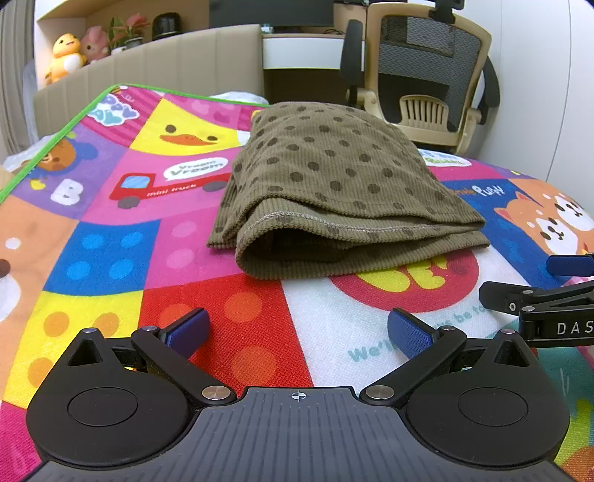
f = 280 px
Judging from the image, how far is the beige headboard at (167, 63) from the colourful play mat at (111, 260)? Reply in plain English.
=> The colourful play mat at (111, 260) lies at a distance from the beige headboard at (167, 63) of about 1179 millimeters.
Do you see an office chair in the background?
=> Yes, there is one.
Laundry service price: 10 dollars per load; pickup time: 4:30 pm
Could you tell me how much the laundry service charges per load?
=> 10 dollars
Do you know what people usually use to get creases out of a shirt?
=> An iron
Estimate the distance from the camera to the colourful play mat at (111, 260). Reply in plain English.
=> The colourful play mat at (111, 260) sits 192 millimeters from the camera.
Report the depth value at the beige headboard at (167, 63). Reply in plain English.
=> Relative to the camera, the beige headboard at (167, 63) sits at a depth of 937 millimeters.
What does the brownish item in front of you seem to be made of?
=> Ribbed fabric, like corduroy
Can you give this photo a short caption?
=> Folded spotted cloth on a cartoon mat
